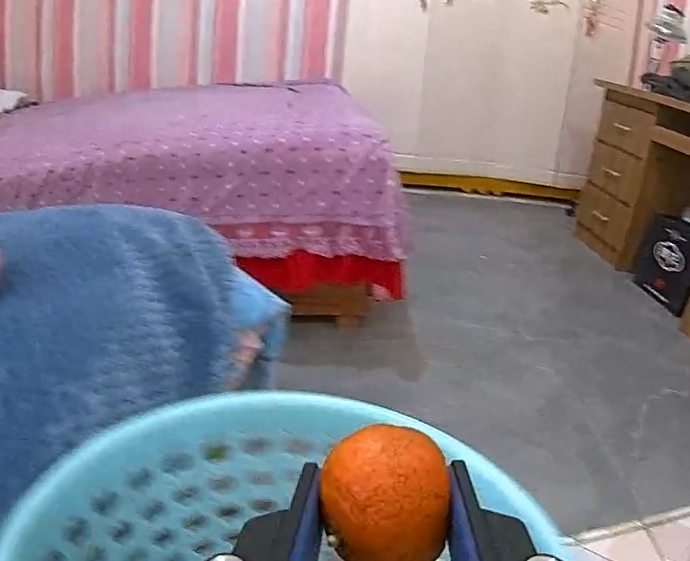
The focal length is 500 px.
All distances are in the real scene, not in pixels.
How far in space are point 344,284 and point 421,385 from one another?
294 mm

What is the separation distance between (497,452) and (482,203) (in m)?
1.727

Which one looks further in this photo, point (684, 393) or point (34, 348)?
point (684, 393)

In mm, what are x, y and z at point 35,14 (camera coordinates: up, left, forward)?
(1752, 1968, 2372)

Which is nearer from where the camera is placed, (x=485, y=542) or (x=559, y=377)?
(x=485, y=542)

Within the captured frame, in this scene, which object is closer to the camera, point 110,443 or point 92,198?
point 110,443

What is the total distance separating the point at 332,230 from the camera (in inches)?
42.77

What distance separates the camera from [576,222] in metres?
2.113

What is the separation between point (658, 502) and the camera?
2.489 feet

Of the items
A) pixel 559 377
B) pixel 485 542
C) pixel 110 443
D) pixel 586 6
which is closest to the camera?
pixel 485 542

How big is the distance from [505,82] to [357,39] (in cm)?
77.1

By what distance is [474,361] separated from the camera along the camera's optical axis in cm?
117.8

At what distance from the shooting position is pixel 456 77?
2.294 m

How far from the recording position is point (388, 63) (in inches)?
88.16

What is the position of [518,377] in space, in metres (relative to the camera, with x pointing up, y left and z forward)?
(-0.226, -0.415, 1.124)

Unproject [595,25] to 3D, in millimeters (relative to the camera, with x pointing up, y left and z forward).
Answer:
(1426, -1292, 2175)

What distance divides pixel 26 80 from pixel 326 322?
109.63 inches

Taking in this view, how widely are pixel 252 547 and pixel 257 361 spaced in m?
0.549

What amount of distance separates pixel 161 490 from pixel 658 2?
9.924ft

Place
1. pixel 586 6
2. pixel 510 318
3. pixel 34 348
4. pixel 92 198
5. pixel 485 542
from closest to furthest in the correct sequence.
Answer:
pixel 485 542 < pixel 34 348 < pixel 92 198 < pixel 510 318 < pixel 586 6

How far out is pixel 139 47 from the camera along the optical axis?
8.539 ft

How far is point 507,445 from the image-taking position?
917 mm

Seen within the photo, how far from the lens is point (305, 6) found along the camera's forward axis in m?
2.617
